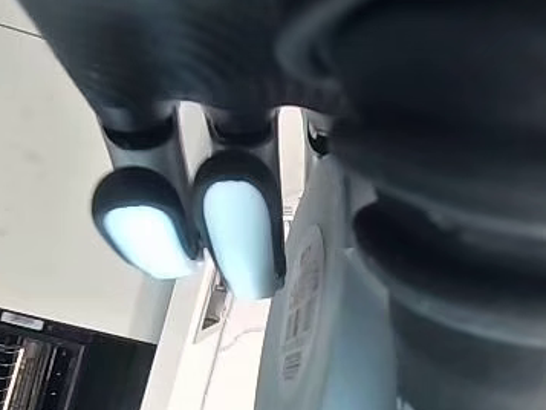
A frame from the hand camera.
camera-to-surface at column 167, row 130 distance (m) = 0.111
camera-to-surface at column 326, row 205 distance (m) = 0.106
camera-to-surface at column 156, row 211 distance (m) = 0.110
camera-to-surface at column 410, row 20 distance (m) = 0.052
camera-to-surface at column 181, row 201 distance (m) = 0.114
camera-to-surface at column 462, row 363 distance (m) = 0.060
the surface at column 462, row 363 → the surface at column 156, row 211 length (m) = 0.074
